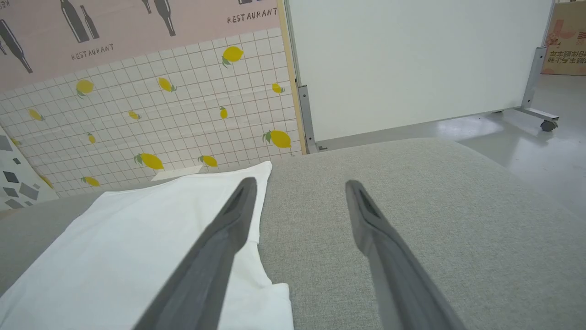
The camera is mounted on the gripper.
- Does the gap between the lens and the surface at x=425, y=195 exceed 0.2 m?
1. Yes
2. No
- 1
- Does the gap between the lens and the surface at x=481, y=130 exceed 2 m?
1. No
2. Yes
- 1
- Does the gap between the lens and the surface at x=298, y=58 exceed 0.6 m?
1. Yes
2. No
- 1
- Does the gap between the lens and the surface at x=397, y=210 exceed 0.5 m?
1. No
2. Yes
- 1
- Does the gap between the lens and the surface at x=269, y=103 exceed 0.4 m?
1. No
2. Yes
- 2
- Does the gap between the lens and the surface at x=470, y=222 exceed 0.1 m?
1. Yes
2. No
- 1
